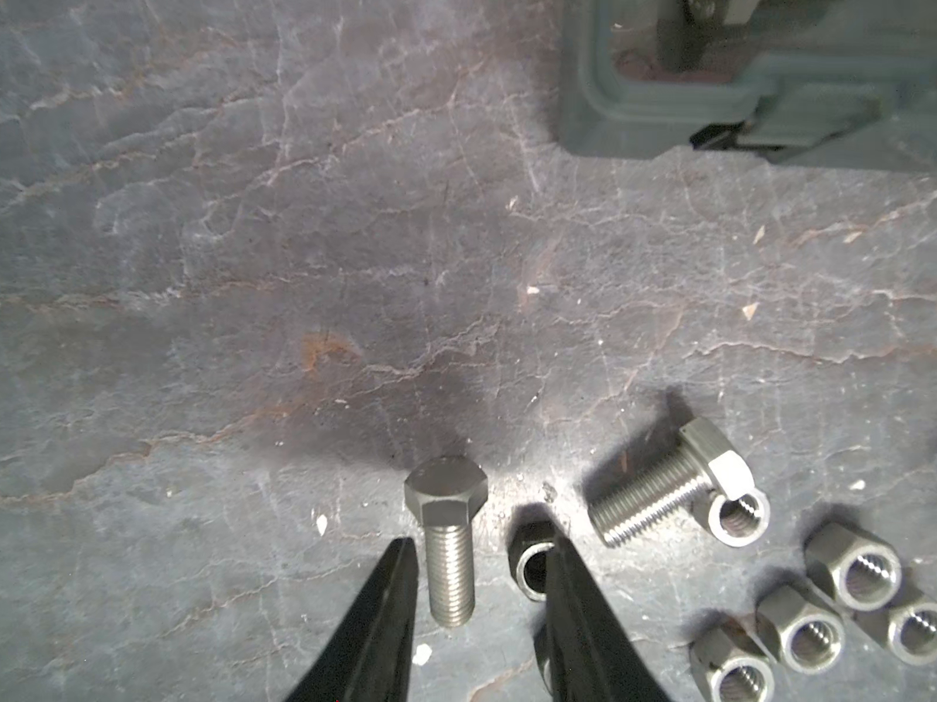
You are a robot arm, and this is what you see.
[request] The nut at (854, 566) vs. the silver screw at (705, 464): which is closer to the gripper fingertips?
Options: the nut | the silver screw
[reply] the silver screw
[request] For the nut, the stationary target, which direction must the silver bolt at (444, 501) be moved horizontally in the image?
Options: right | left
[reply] right
